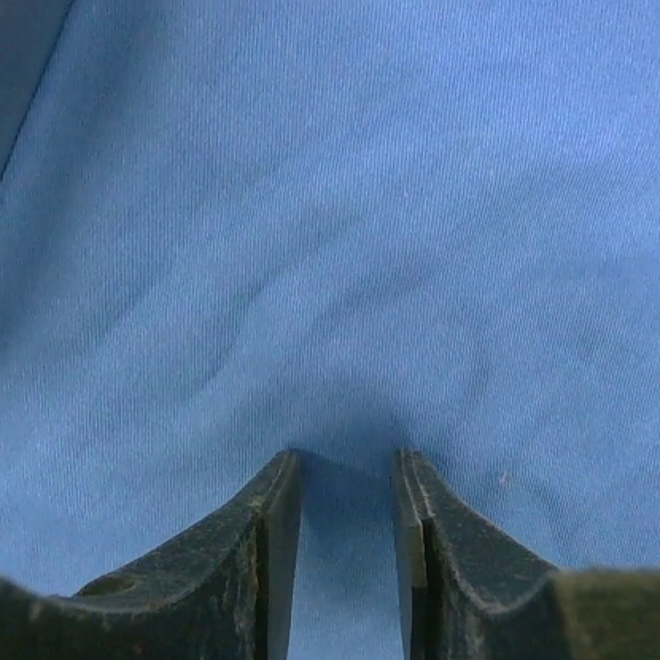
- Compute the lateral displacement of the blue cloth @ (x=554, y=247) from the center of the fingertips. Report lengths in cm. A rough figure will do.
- right by 5cm
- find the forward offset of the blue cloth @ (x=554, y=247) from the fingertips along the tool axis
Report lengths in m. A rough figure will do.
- approx. 0.03m
